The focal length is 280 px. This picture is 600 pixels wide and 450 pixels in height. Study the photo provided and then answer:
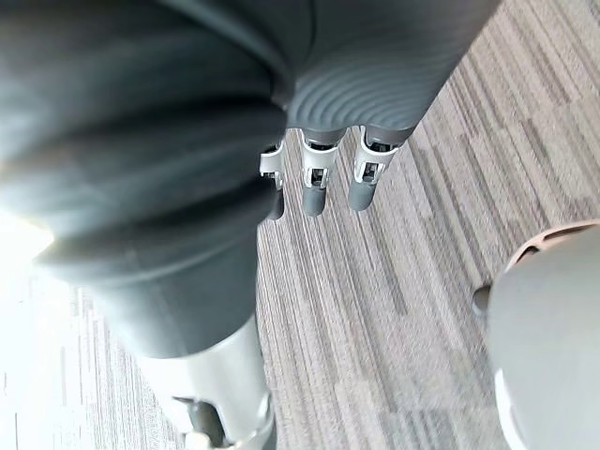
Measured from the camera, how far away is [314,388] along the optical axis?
57.1 cm

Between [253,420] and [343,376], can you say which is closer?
[253,420]

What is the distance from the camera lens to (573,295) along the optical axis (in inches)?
4.42

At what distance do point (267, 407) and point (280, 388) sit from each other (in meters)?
0.576

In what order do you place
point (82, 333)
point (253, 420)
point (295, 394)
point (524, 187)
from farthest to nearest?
point (82, 333) > point (295, 394) > point (524, 187) > point (253, 420)

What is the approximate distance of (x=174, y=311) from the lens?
6.5 centimetres

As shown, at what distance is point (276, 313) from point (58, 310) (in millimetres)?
916

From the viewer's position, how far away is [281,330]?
0.616m

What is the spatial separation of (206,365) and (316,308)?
53.3cm

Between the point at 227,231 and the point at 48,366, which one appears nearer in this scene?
the point at 227,231

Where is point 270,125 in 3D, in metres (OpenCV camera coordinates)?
(-0.005, -0.025, 0.062)

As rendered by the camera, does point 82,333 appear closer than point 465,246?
No

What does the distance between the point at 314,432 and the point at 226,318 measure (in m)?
0.614

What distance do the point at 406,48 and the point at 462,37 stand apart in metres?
0.015

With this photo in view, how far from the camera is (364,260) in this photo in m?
0.557

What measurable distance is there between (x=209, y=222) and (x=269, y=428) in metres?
0.074

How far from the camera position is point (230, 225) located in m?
0.063

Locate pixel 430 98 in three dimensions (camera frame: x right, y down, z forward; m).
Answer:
(0.046, -0.046, 0.095)

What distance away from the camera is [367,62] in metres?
0.071

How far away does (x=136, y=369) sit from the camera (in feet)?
2.648

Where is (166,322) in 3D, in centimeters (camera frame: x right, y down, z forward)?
(-2.9, 2.0, 6.5)

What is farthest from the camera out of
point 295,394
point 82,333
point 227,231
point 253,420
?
point 82,333

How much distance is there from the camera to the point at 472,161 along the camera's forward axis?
0.496 metres
